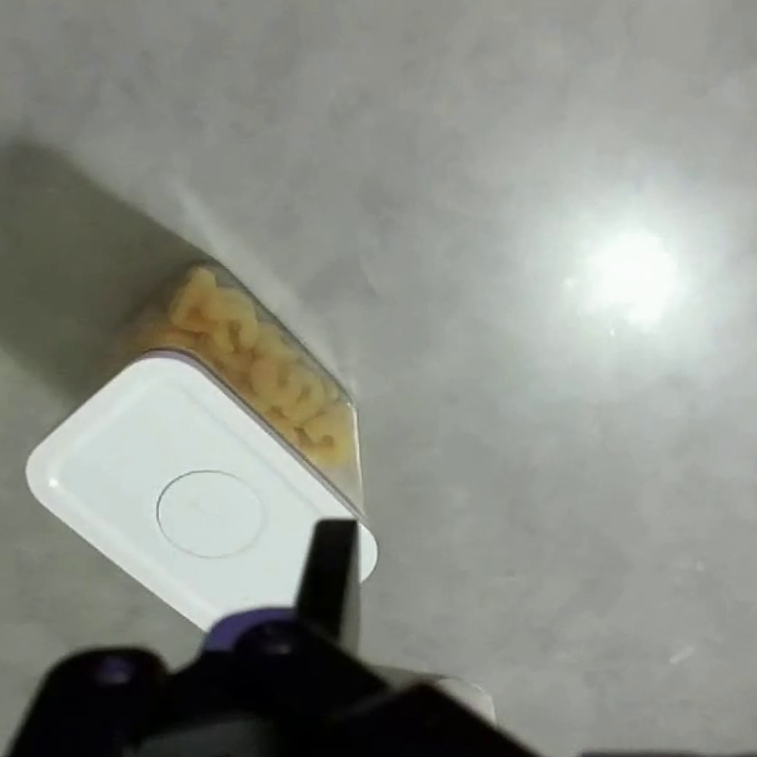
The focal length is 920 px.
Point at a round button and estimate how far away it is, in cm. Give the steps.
Position in the image: (210, 509)
Edges: (158, 514), (263, 514)
Size in pixels = 263 − 158 = 105 px
Actual size ≈ 5.1 cm
Depth = focal length × actual size / size in pixels = 920 × 5.1 / 105 = 44.7 cm
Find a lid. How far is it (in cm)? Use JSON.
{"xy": [160, 468], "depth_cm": 43.4}
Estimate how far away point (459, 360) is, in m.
0.60
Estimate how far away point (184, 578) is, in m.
0.47
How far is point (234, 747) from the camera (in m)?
0.11
